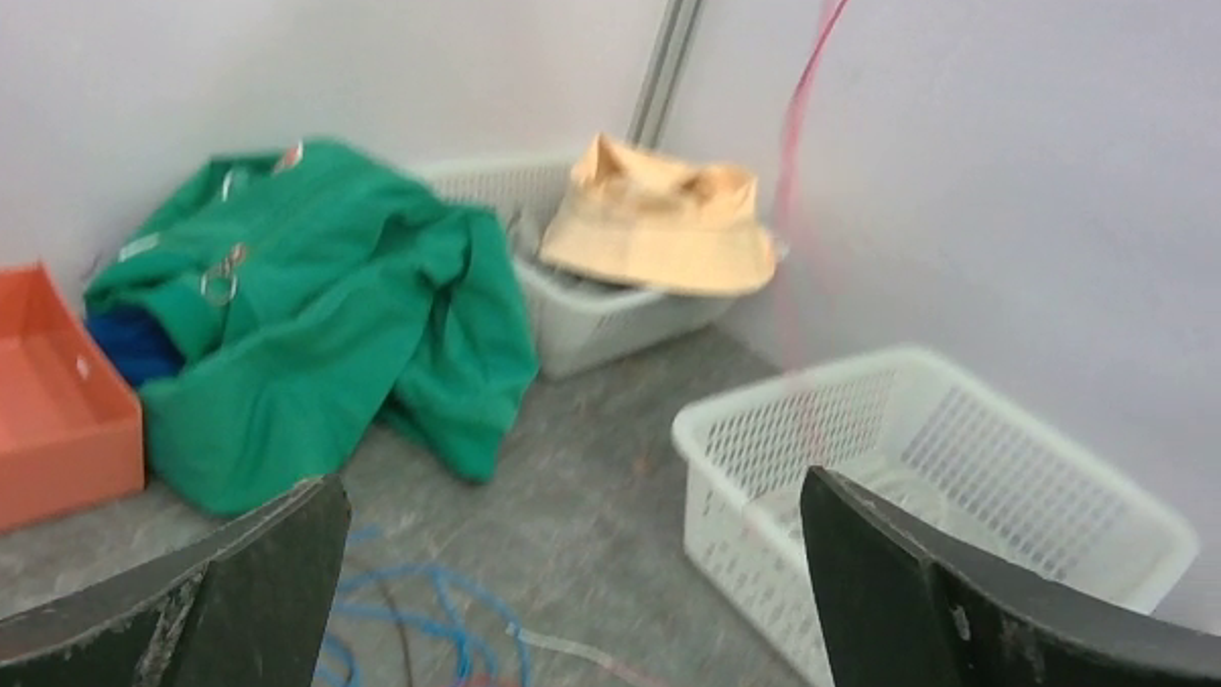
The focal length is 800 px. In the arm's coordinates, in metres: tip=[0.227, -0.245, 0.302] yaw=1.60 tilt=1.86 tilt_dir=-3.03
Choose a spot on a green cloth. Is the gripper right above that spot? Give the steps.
Green cloth: at (374, 305)
Going straight down, the gripper lands: below the picture
Offset right in the picture ≈ -0.099 m
Offset up in the picture ≈ 0.378 m
Picture right, in the arm's axes = (cos(yaw), sin(yaw)) = (cos(1.60), sin(1.60)) = (-0.029, 1.000)
Picture up, in the arm's axes = (-sin(yaw), cos(yaw)) = (-1.000, -0.029)
Move = offset right × picture right + offset up × picture up = -0.099 × (-0.029, 1.000) + 0.378 × (-1.000, -0.029) = (-0.375, -0.110) m
Goal = tip + move = (0.227, -0.245) + (-0.375, -0.110) = (-0.148, -0.355) m
Length of the move = √((-0.375)² + (-0.110)²) = 0.391 m
Lined up (within 0.02 m)? 0.391 ≥ 0.02, so no
